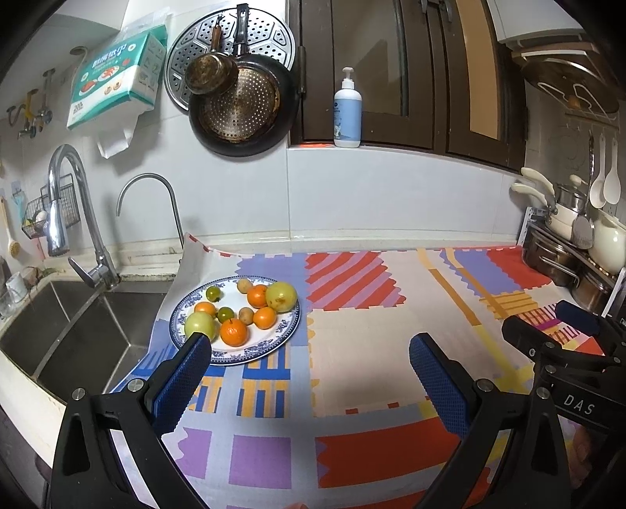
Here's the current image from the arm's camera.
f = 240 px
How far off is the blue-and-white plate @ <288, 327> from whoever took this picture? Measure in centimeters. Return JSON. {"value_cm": 35}
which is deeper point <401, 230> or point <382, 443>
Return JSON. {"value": "point <401, 230>"}
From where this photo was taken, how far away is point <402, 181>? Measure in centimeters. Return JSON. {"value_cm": 50}
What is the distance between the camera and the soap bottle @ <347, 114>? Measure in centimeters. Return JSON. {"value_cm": 43}
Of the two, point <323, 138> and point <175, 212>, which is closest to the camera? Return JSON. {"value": "point <175, 212>"}
